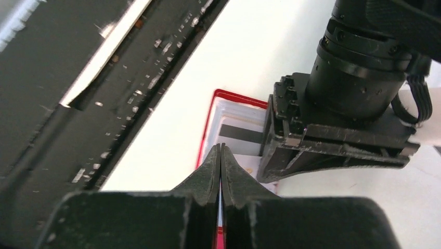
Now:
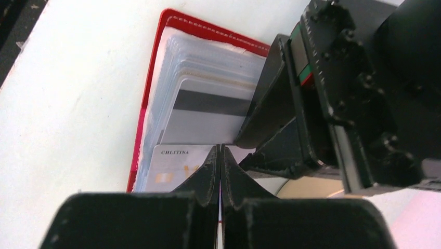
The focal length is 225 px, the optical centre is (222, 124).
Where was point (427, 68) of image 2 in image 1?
[315, 95]
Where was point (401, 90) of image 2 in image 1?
[309, 105]
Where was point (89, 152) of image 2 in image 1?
[173, 163]
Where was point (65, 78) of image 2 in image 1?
[168, 122]
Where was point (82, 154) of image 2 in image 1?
[169, 164]
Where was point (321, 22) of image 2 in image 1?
[283, 85]
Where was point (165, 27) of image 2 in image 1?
[216, 97]
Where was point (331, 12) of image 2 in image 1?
[287, 81]
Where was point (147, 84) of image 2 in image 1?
[206, 126]
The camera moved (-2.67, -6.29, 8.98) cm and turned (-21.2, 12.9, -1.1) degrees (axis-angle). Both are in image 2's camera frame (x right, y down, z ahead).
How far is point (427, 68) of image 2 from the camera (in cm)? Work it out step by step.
In image 1: (315, 95)
Lens distortion: small
Corrected for the turn = (315, 95) rotated by (21.2, -12.9, 1.1) degrees = (268, 8)
Parallax in x = 268 - 427 = -159 px
Pixels from centre = 268 - 222 = 46 px
Depth = (focal length * move right - pixels from centre * move ahead) / parallax = (225 * (-2.67) - 46 * 8.98) / (-159) = (-600.75 - 413.08) / (-159) = -1013.83 / (-159) = 6.4 cm
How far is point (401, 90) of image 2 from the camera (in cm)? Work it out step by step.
In image 1: (309, 105)
Lens distortion: small
Corrected for the turn = (309, 105) rotated by (21.2, -12.9, 1.1) degrees = (261, 19)
Parallax in x = 261 - 401 = -140 px
Pixels from centre = 261 - 222 = 39 px
Depth = (focal length * move right - pixels from centre * move ahead) / parallax = (225 * (-2.67) - 39 * 8.98) / (-140) = (-600.75 - 350.22) / (-140) = -950.97 / (-140) = 6.8 cm
